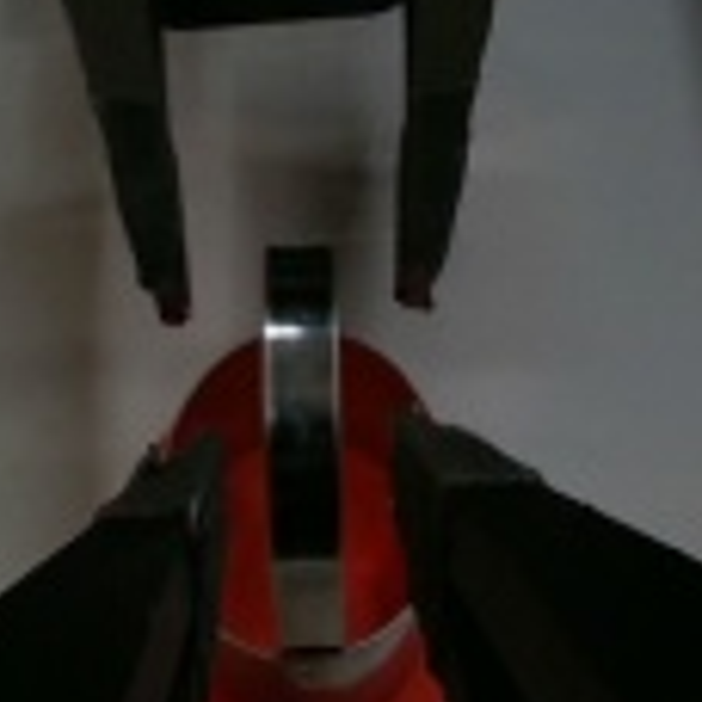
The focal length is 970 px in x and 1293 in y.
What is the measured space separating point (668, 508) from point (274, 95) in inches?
5.59

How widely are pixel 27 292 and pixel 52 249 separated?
0.013 metres

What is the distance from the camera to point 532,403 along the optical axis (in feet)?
0.803

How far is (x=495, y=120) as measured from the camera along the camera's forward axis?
288 millimetres

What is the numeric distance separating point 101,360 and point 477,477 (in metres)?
0.154

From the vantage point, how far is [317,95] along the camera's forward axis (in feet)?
0.957

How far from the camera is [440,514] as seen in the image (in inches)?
4.73

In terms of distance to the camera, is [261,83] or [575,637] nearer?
[575,637]

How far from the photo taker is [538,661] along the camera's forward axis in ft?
0.301

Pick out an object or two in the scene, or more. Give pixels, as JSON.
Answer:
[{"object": "cutter", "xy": [292, 489]}]

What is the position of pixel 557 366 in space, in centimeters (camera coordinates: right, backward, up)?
(5.2, -25.0, -0.3)

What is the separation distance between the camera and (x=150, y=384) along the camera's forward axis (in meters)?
0.245

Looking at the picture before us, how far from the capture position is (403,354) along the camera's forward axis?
9.87 inches

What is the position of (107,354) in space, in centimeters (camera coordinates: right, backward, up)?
(-6.4, -24.9, -0.1)

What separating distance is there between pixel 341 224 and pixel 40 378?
8.8 centimetres

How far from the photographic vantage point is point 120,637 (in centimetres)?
8.6
